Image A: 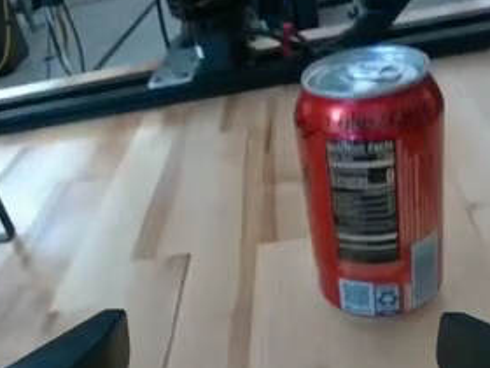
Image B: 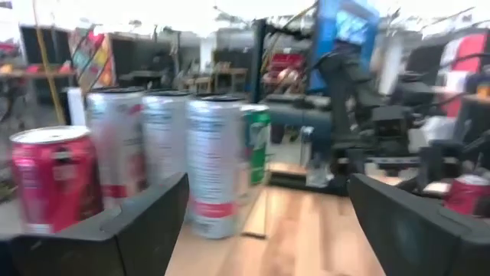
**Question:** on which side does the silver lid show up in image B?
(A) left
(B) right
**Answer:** A

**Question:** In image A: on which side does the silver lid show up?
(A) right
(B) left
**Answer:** A

